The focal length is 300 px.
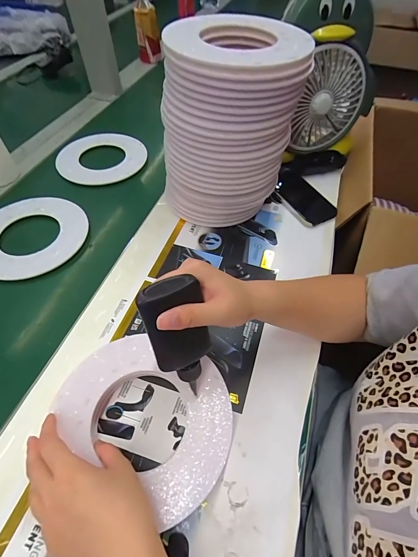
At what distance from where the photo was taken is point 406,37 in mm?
1511

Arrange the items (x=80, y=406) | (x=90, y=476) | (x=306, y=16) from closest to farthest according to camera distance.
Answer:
(x=90, y=476), (x=80, y=406), (x=306, y=16)

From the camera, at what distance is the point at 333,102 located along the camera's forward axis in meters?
0.580

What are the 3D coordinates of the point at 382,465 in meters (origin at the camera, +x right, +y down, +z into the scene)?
(0.152, 0.164, 0.257)

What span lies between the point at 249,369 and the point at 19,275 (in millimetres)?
384

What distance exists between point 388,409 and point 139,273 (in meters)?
0.371

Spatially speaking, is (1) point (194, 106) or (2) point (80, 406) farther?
(1) point (194, 106)

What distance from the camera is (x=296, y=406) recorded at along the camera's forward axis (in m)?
0.374

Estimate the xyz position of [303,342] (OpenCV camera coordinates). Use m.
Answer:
(0.136, 0.091, 0.423)

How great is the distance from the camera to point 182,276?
262 millimetres

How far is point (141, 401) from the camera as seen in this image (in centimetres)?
37.1

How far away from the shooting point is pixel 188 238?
0.530 metres

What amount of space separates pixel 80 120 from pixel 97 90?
209mm

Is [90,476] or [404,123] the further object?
[404,123]

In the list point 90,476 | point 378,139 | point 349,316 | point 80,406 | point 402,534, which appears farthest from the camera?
point 378,139

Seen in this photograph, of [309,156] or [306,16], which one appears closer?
[306,16]

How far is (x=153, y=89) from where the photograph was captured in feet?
2.327

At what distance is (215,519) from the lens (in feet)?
0.995

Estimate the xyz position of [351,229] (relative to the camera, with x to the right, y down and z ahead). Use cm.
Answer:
(26.6, -9.1, 54.7)

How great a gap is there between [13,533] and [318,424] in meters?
0.400

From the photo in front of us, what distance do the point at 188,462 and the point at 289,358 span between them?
18.9 cm

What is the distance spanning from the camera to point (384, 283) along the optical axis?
0.366 metres

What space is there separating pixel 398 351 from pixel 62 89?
121.6cm
